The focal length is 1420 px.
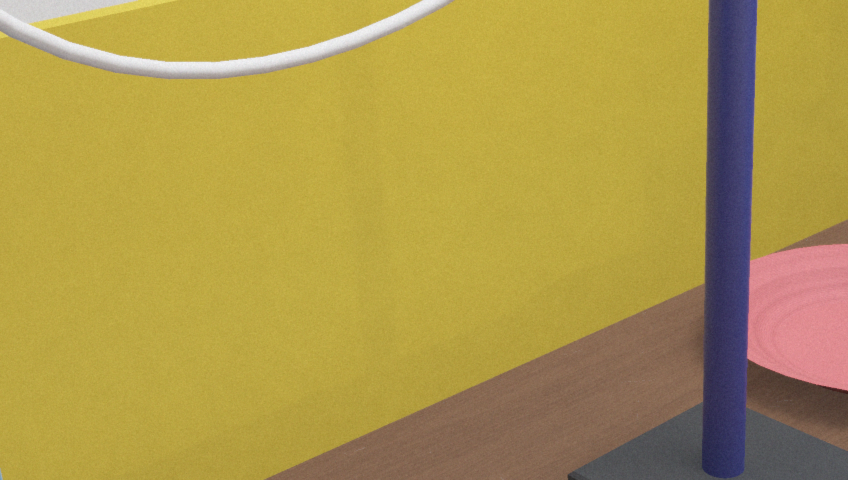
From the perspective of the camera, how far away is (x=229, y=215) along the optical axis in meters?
0.882

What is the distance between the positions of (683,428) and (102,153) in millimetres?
362

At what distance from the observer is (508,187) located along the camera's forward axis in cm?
102.6

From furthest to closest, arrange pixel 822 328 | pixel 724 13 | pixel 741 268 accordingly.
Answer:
pixel 822 328, pixel 741 268, pixel 724 13

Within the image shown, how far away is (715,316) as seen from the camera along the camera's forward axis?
2.108 ft

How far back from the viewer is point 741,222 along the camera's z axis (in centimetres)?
62.3

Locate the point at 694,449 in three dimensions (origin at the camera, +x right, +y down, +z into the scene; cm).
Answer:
(13.3, 10.3, 69.8)

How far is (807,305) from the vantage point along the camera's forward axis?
860 mm

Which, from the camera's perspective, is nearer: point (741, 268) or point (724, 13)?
point (724, 13)

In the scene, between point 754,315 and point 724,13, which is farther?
point 754,315

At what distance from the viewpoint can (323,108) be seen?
2.969 feet

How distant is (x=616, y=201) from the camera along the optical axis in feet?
3.621

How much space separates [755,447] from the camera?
27.41 inches

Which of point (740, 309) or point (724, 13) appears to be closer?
point (724, 13)

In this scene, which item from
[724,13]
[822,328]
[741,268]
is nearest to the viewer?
[724,13]

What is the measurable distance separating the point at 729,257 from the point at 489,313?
1.416ft

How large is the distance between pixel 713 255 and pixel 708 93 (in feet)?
0.243

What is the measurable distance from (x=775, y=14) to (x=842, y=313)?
391mm

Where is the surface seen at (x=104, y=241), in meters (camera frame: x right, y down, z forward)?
(-0.188, 0.001, 0.832)

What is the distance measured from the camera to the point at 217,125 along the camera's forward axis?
0.859 meters

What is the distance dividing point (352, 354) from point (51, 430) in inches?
8.67

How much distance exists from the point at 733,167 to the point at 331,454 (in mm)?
267

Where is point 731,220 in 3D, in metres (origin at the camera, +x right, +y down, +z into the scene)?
(0.135, -0.009, 0.622)
